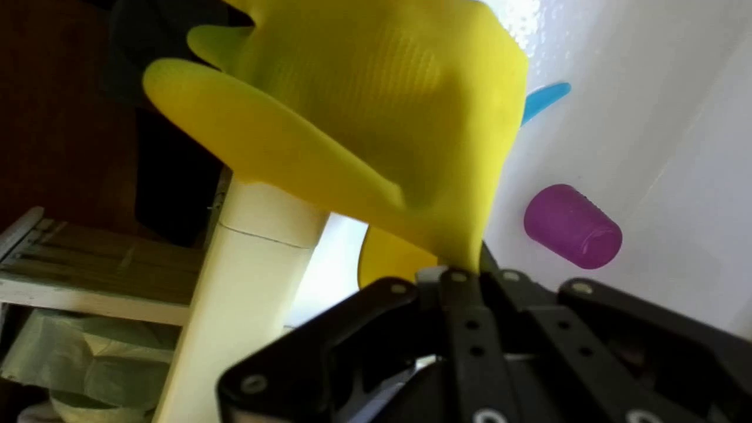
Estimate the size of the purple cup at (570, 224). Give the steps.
Real size ≈ 10.1 cm
Edge pixels: (532, 200), (616, 252)
Apparent size = sqrt((616 - 532)^2 + (252 - 200)^2) = 99 px
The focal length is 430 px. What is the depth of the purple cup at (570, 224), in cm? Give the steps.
Depth = focal length * real size / apparent size = 430 * 10.1 / 99 = 43.9 cm
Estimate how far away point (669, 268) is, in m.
0.578
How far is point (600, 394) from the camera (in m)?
0.074
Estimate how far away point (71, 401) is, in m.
0.378
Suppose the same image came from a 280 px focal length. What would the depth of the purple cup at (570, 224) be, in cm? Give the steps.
Depth = focal length * real size / apparent size = 280 * 10.1 / 99 = 28.6 cm
